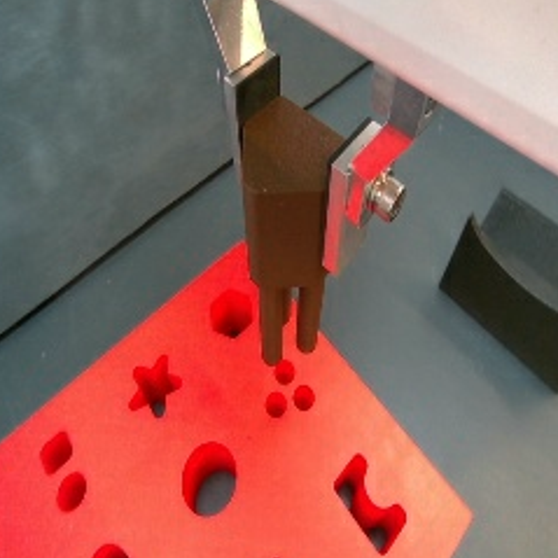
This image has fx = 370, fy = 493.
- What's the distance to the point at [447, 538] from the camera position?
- 0.216 m
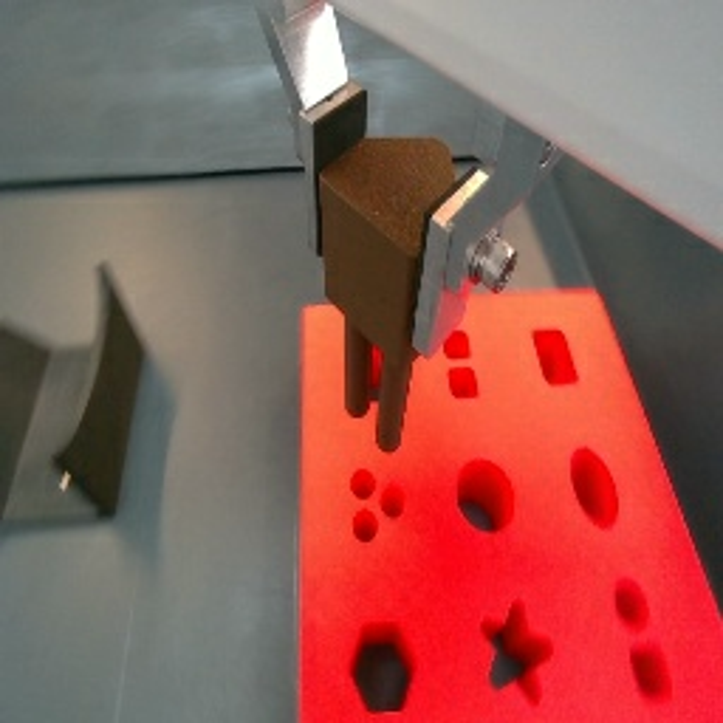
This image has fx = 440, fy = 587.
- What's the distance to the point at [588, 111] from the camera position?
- 0.063 m
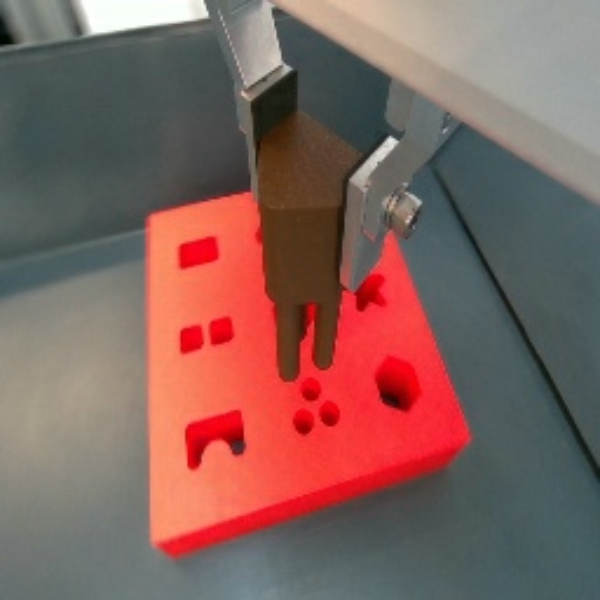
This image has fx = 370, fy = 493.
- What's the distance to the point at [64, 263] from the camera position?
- 0.394 m
